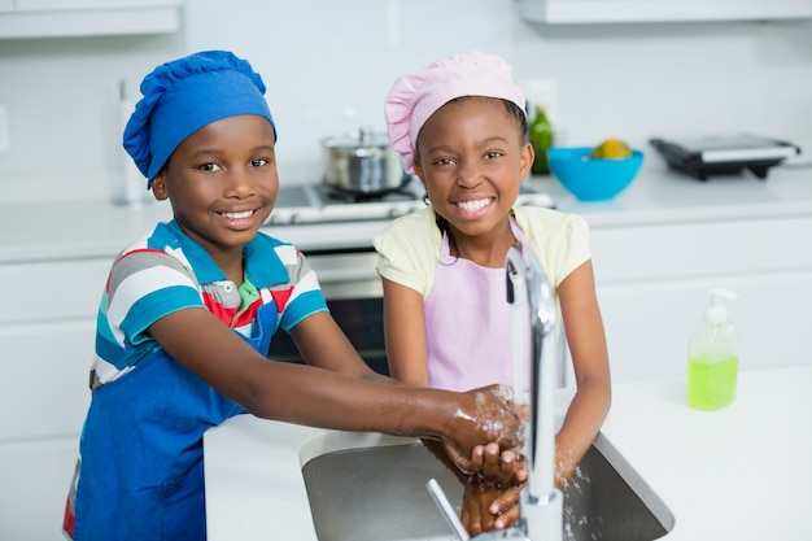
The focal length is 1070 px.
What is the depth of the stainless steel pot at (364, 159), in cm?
265.2
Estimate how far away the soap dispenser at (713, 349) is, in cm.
139.6
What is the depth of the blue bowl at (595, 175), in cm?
266.6
